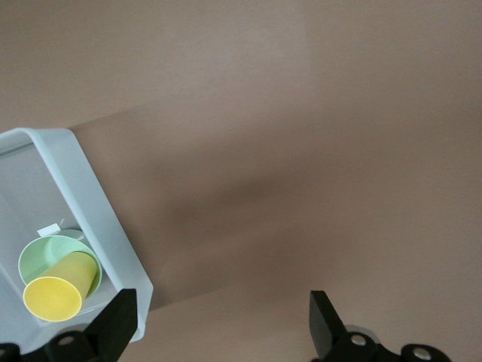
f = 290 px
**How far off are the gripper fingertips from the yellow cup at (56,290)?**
32.0 cm.

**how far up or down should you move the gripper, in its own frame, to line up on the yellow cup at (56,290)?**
9.3 cm down.

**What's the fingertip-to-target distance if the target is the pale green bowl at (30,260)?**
42.6 cm.

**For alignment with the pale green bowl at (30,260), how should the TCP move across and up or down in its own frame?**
31.7 cm left / 7.9 cm down.

